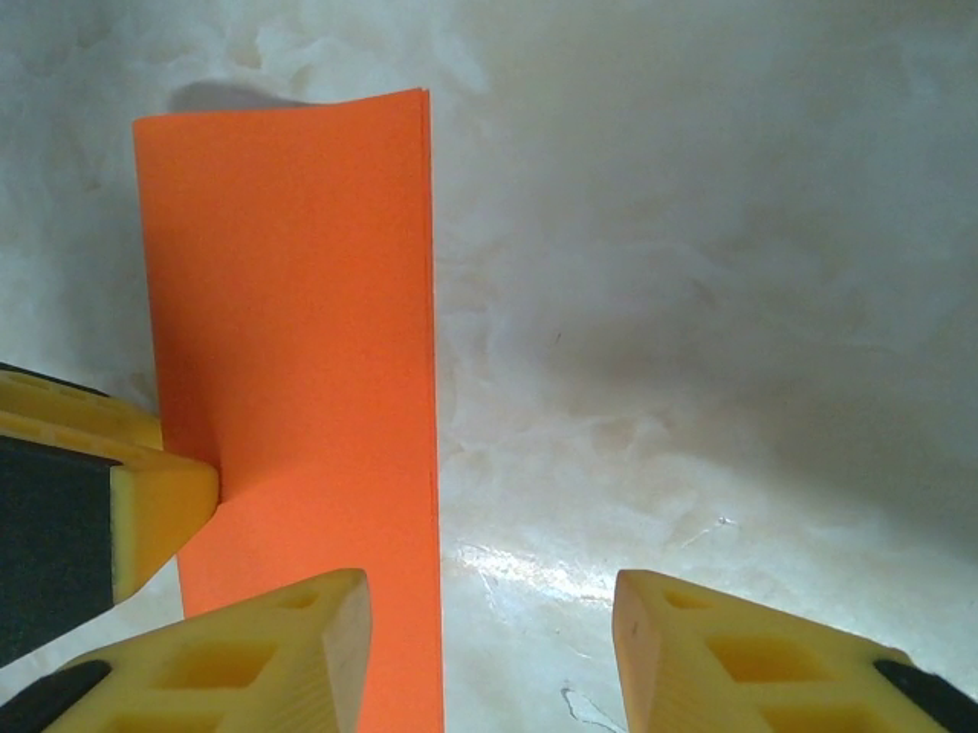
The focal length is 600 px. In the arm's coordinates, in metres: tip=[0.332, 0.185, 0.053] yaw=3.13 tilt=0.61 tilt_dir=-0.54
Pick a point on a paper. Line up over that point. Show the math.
Paper: at (291, 336)
Spot straight below the gripper: (595, 508)
Gap right in the picture ≈ -0.087 m
Gap up in the picture ≈ 0.034 m
Picture right, in the arm's axes = (cos(yaw), sin(yaw)) = (cos(3.13), sin(3.13)) = (-1.000, 0.012)
Picture up, in the arm's axes = (-sin(yaw), cos(yaw)) = (-0.012, -1.000)
Move = gap right * picture right + gap up * picture up = -0.087 * (-1.000, 0.012) + 0.034 * (-0.012, -1.000) = (0.087, -0.035) m
Goal = tip + move = (0.332, 0.185) + (0.087, -0.035) = (0.419, 0.150) m
Length of the move = sqrt(0.087^2 + (-0.035)^2) = 0.094 m
Lined up to begin with (within 0.02 m)? 0.094 >= 0.02, so no
